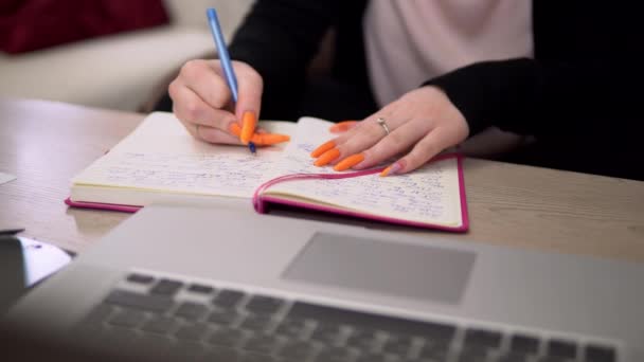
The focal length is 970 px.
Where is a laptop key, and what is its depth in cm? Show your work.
Location: (373, 321)
Endpoints: (290, 308), (453, 333)
Span in the image = √((453 − 290)² + (333 − 308)²) = 165 px
Actual span ≈ 9.1 cm
Depth = focal length × actual span / span in the image = 970 × 9.1 / 165 = 53.5 cm
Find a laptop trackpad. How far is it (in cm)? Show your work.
Location: (382, 267)
Endpoints: (296, 258), (467, 275)
Span in the image = √((467 − 296)² + (275 − 258)²) = 172 px
Actual span ≈ 10.4 cm
Depth = focal length × actual span / span in the image = 970 × 10.4 / 172 = 58.7 cm
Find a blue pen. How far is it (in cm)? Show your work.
Location: (225, 58)
Endpoints: (209, 7), (253, 154)
Span in the image = √((253 − 209)² + (154 − 7)²) = 153 px
Actual span ≈ 12.6 cm
Depth = focal length × actual span / span in the image = 970 × 12.6 / 153 = 79.9 cm
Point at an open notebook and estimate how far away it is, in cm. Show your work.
Location: (266, 176)
Endpoints: (75, 176), (463, 195)
Span in the image = √((463 − 75)² + (195 − 176)²) = 388 px
Actual span ≈ 28.0 cm
Depth = focal length × actual span / span in the image = 970 × 28.0 / 388 = 70.0 cm
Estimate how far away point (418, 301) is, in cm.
55.2
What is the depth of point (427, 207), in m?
0.67
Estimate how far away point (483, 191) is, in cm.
71.5
